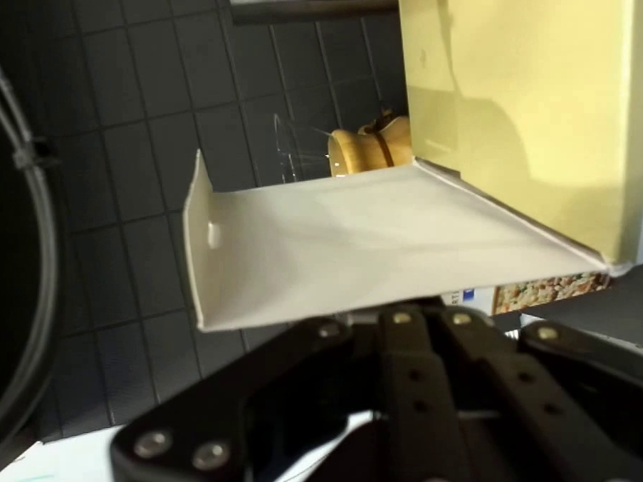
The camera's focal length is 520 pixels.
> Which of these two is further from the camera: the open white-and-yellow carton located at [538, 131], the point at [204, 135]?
Farther: the point at [204, 135]
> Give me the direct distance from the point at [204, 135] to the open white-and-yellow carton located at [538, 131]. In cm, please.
I get 42.0 cm.
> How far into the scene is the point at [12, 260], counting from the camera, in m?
About 0.525 m from the camera.
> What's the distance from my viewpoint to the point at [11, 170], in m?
0.527 m from the camera.
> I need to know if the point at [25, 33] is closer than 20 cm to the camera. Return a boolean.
false
